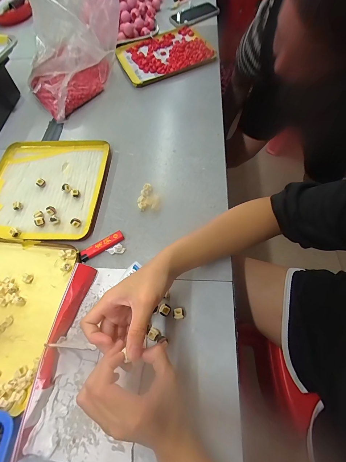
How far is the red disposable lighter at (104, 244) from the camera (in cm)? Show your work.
Edges: (80, 258), (122, 234)
True size ≈ 8.6 cm
Size in the image = √((122 − 80)² + (258 − 234)²) = 48 px
Focal length ≈ 230 px
Distance = focal length × true size / size in the image = 230 × 8.6 / 48 = 41.2 cm
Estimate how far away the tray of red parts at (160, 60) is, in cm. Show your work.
Edges: (123, 69), (206, 41)
True size ≈ 25.5 cm
Size in the image = √((206 − 123)² + (69 − 41)²) = 88 px
Distance = focal length × true size / size in the image = 230 × 25.5 / 88 = 66.6 cm
